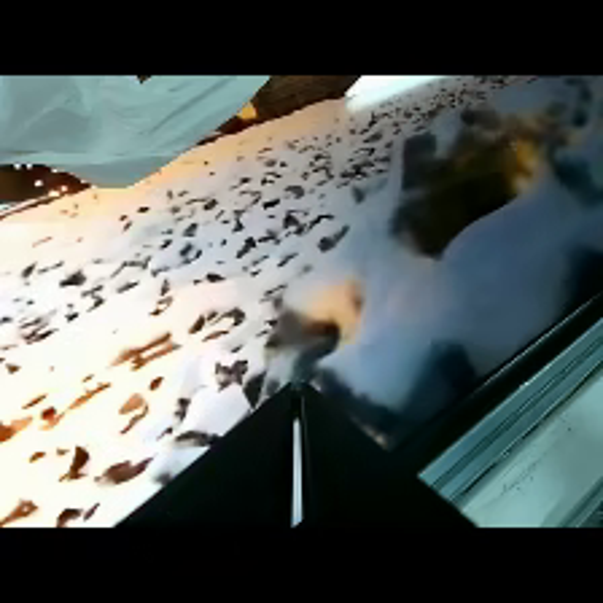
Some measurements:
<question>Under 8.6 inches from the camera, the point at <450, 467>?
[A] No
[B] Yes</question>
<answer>A</answer>
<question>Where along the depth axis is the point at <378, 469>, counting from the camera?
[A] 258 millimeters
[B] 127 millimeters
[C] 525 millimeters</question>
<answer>B</answer>
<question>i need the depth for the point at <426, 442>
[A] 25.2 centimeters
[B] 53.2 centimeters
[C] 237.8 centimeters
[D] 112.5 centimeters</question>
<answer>B</answer>
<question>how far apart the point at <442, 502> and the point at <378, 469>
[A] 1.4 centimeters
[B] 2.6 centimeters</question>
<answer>A</answer>
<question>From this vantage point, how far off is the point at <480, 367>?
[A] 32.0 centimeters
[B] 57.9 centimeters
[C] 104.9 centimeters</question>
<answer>B</answer>
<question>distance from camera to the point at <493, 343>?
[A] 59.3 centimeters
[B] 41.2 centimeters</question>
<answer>A</answer>
